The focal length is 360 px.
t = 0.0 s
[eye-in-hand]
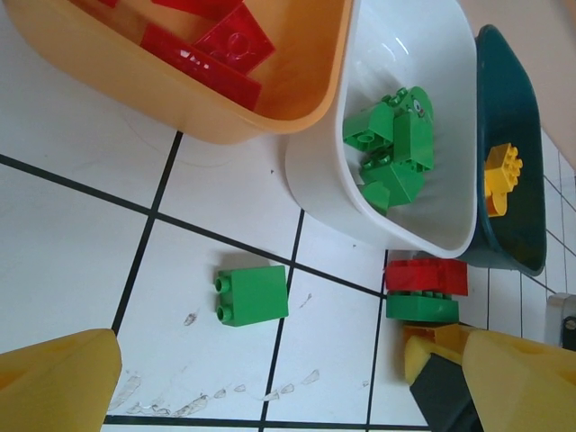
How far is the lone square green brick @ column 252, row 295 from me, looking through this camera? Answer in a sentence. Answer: Relative to the camera, the lone square green brick @ column 252, row 295 sits at a depth of 20.5 cm.
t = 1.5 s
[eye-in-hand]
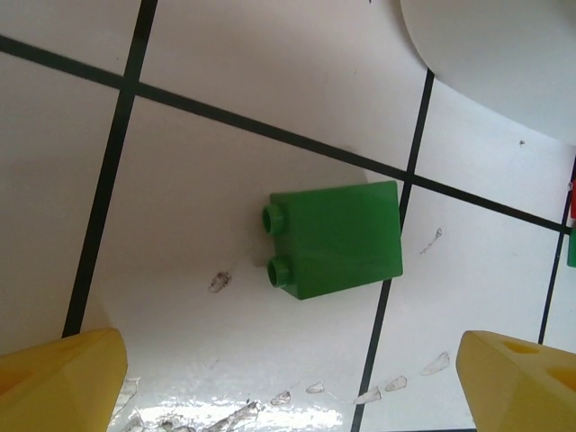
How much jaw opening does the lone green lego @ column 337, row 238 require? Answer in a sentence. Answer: A grasp on the lone green lego @ column 337, row 238 requires a jaw opening of about 4.1 cm.
